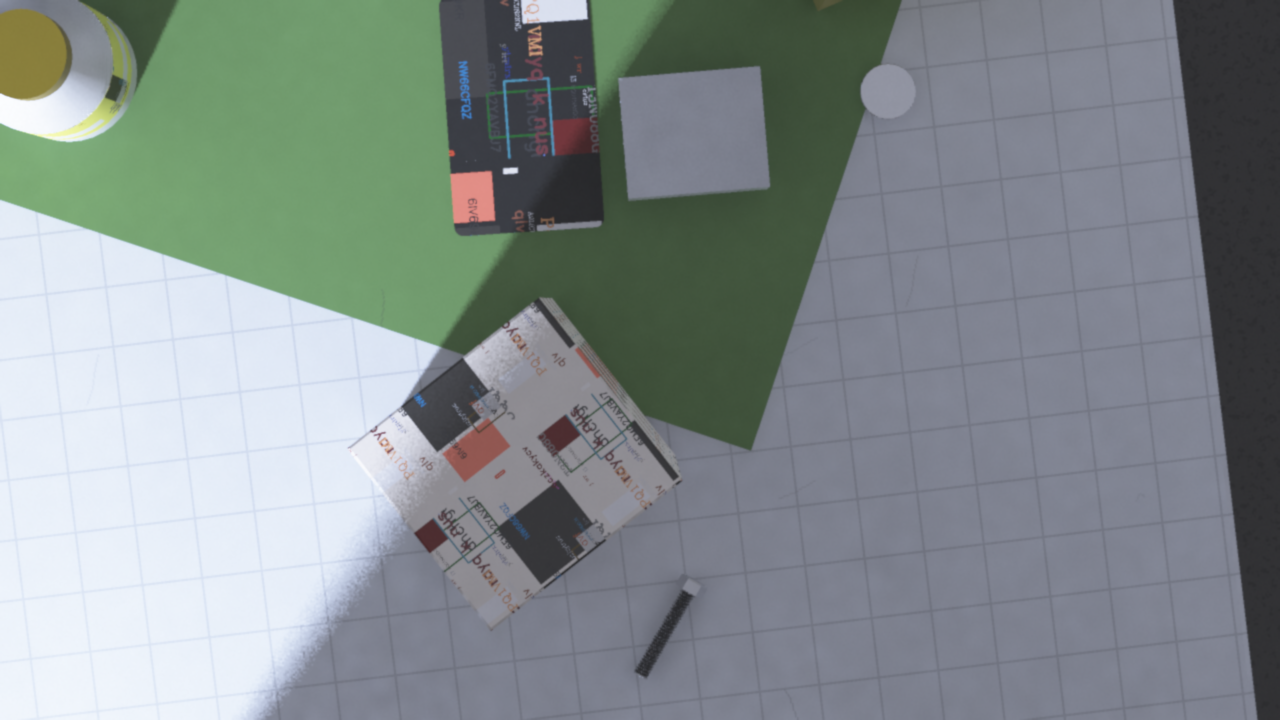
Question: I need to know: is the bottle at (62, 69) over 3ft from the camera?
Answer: Yes

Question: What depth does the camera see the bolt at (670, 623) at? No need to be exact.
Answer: 4ft

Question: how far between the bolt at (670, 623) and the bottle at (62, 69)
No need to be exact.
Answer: 1ft

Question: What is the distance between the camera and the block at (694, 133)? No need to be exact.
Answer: 4ft

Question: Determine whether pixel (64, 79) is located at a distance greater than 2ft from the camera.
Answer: Yes

